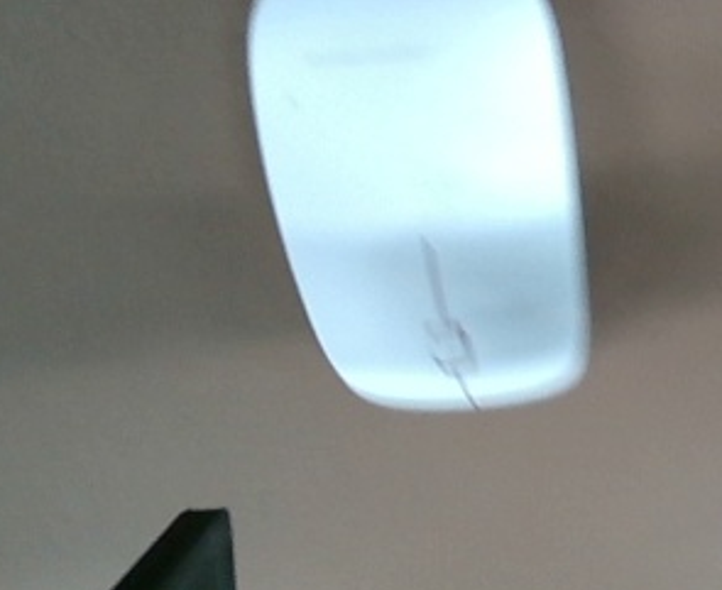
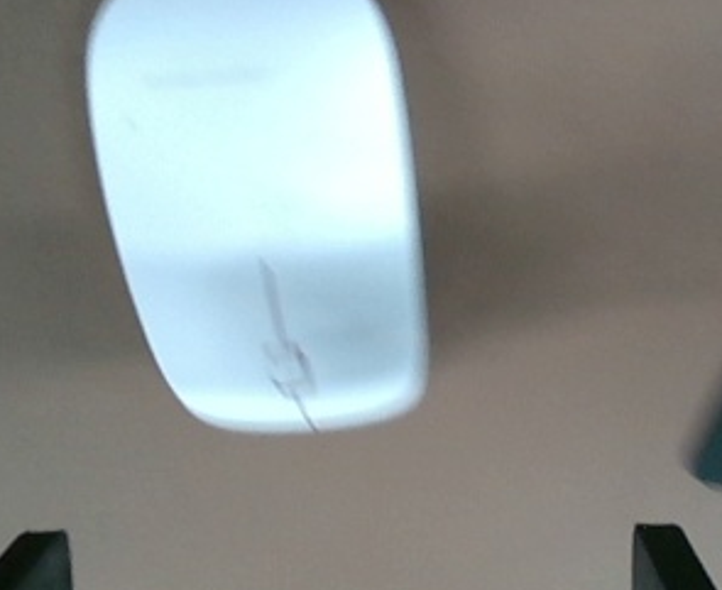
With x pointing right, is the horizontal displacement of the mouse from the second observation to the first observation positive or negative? positive
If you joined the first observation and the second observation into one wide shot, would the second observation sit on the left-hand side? no
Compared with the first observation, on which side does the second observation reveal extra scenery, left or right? right
